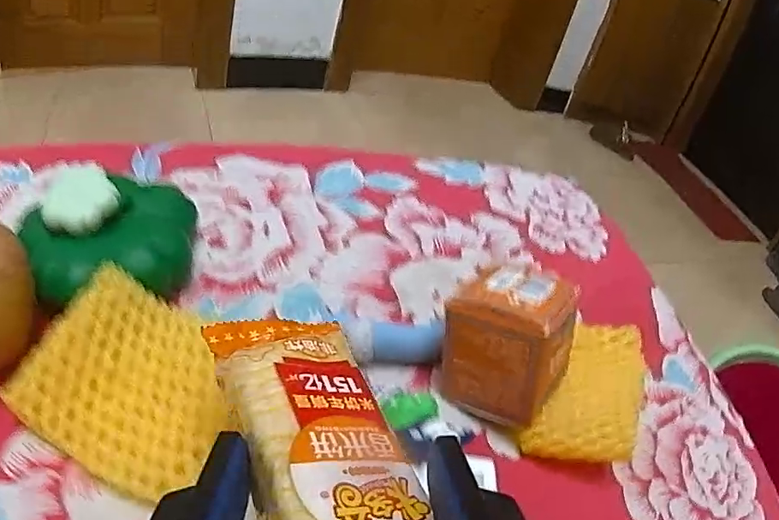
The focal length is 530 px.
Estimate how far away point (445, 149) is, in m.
1.639
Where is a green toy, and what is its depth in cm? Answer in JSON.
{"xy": [148, 238], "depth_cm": 22.9}
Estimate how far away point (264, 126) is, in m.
1.513
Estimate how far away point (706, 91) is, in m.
2.095
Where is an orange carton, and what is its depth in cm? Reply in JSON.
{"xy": [510, 323], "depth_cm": 19.2}
